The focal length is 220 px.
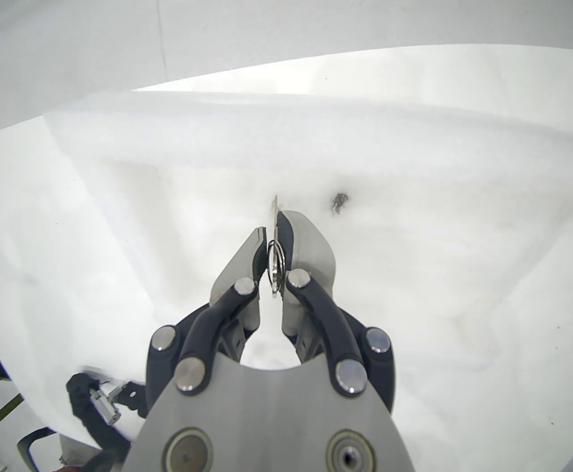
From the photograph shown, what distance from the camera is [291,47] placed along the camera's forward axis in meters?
0.647

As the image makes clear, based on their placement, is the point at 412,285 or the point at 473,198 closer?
the point at 473,198

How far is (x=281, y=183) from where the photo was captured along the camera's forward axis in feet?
0.514

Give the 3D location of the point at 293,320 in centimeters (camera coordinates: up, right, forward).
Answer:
(-3.8, 0.6, 8.8)

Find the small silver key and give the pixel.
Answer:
(273, 267)

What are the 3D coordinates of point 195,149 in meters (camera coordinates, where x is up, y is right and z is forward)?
(0.064, -0.066, 0.170)

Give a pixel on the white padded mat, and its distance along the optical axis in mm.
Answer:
(403,233), 151 mm

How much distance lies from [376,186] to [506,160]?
3.44 inches

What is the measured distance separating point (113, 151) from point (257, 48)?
70.0 cm

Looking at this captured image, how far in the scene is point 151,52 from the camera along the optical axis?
70.7 cm

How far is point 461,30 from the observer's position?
555 mm

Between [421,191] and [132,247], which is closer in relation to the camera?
[421,191]

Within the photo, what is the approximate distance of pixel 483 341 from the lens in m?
0.180

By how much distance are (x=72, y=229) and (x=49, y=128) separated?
10.5cm

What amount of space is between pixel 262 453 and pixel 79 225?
28.1cm

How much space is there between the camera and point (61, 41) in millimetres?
736

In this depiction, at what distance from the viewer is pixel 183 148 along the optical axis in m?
0.174

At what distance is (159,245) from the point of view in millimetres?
211

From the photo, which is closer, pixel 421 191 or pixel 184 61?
pixel 421 191
